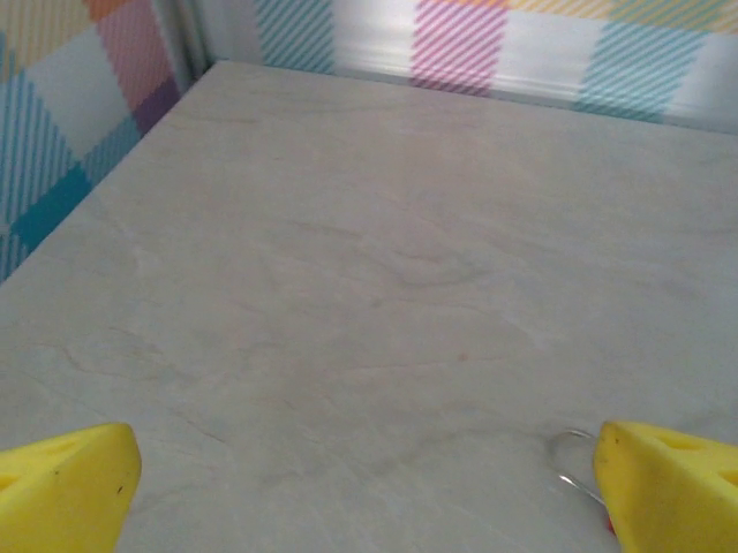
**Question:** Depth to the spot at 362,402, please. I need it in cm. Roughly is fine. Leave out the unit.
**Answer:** 26

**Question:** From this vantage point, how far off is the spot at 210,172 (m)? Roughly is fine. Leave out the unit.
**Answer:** 0.39

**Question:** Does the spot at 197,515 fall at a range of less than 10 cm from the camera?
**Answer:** no

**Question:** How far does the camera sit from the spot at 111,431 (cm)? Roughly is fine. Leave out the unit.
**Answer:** 9

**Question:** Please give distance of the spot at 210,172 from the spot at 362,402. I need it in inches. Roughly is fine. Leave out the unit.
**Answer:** 10

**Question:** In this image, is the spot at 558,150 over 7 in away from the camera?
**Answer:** yes

